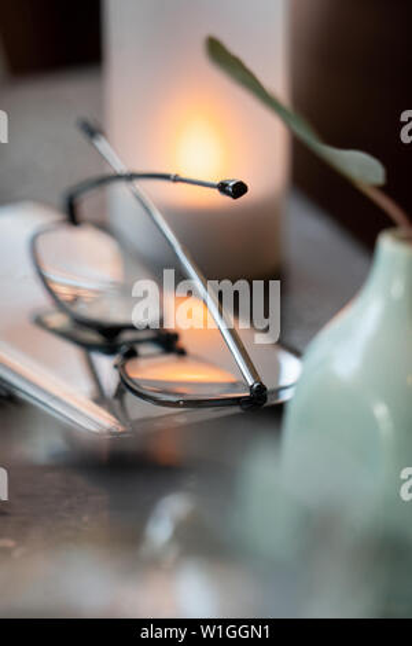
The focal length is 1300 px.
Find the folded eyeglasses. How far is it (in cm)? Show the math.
Pixel: (110, 300)
Edge pixels: (66, 195), (209, 404)
Size in pixels = sqrt((209 - 66)**2 + (404 - 195)**2) = 253 px
Physical size ~ 9.6 cm
Distance = focal length * physical size / size in pixels = 1300 * 9.6 / 253 = 49.3 cm
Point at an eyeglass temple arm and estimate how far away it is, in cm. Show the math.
Pixel: (186, 265)
Edge pixels: (81, 120), (265, 400)
Size in pixels = sqrt((265 - 81)**2 + (400 - 120)**2) = 335 px
Physical size ~ 11.6 cm
Distance = focal length * physical size / size in pixels = 1300 * 11.6 / 335 = 45.0 cm
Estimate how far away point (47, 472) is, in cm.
42.9
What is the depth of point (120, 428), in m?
0.428
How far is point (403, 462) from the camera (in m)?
0.375
